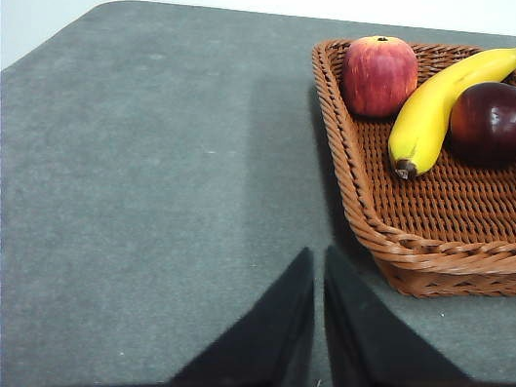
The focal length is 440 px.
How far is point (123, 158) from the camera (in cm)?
34.3
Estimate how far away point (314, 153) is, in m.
0.375
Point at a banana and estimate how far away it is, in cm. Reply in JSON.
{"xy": [444, 105], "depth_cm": 36.4}
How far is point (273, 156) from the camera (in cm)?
36.6
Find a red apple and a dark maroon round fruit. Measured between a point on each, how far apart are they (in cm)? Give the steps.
Red apple: at (379, 76), depth ~ 37.6 cm
Dark maroon round fruit: at (493, 121), depth ~ 33.2 cm
Offset across the image ~ 8.9 cm
Depth offset = 37.6 - 33.2 = 4.4 cm
Total distance = sqrt(offset across the image**2 + depth offset**2) = sqrt(8.9**2 + 4.4**2) = 9.9 cm
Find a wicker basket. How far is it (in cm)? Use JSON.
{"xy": [468, 231], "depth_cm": 30.1}
